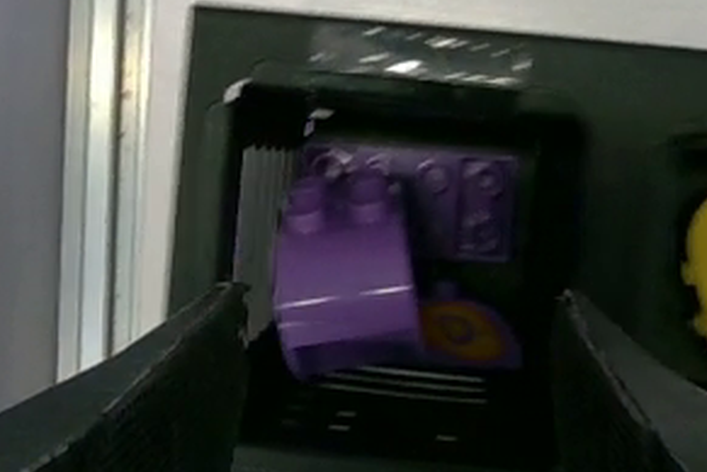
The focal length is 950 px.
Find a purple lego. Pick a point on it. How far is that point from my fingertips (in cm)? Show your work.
Where the fingertips would meet: at (396, 304), depth ≈ 14.9 cm
Purple lego: at (348, 312), depth ≈ 22.1 cm
Ahead = object depth - fingertip depth = 22.1 - 14.9 = 7.2 cm
Right of the fingertips ≈ -1.4 cm
Down from the fingertips ≈ 1.1 cm
Straight-line distance = √(ahead² + right² + down²) = √(7.2² + (-1.4)² + 1.1²) = 7.4 cm
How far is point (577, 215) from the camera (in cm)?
20.2
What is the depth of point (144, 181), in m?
0.34
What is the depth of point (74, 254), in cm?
36.2
